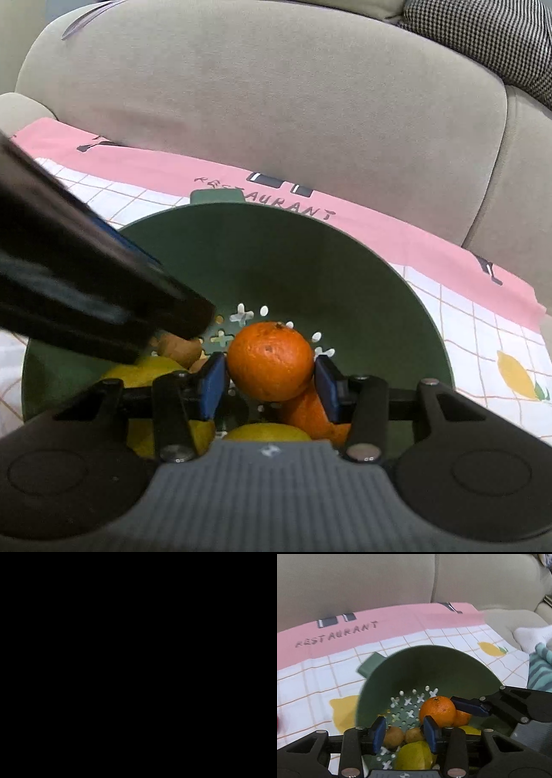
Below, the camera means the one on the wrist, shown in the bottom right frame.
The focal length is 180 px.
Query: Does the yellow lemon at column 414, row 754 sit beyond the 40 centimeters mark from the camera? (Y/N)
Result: N
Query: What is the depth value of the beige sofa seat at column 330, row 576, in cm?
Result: approximately 31.9 centimeters
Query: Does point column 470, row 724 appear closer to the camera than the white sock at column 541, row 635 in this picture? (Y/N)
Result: Y
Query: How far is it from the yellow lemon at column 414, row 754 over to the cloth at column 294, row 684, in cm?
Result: approximately 20.6 centimeters
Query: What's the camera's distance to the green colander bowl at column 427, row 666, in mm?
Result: approximately 247 millimeters
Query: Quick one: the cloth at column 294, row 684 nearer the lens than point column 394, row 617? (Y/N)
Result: Y
